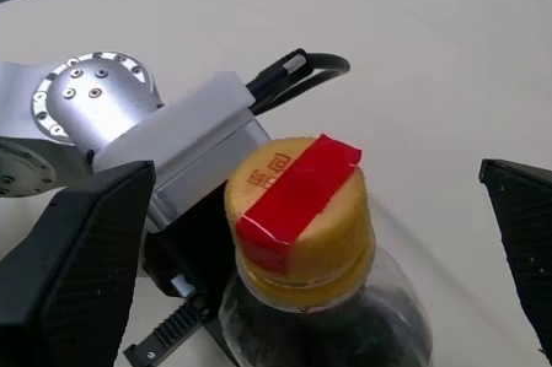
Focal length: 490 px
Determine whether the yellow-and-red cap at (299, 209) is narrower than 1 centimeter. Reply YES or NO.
NO
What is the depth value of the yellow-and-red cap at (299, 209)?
9.8 centimeters
